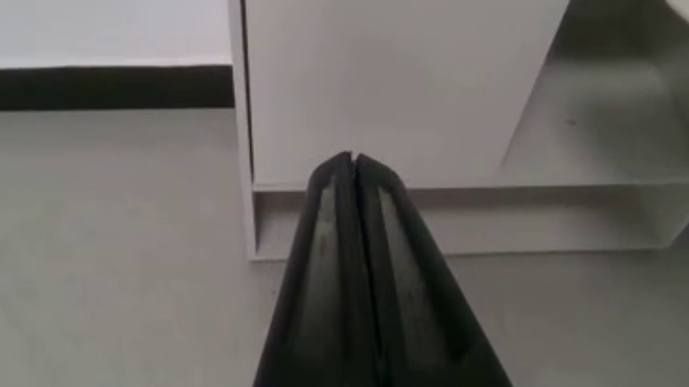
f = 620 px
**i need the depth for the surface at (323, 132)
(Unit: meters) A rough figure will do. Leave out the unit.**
0.60

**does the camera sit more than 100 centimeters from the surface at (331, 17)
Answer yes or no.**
no

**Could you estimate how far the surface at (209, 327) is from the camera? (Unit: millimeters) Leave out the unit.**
713

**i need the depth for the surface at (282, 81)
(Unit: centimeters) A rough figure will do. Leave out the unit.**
55

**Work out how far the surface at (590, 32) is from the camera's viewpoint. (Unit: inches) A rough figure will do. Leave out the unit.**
34

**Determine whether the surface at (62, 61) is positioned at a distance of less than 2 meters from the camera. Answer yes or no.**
yes

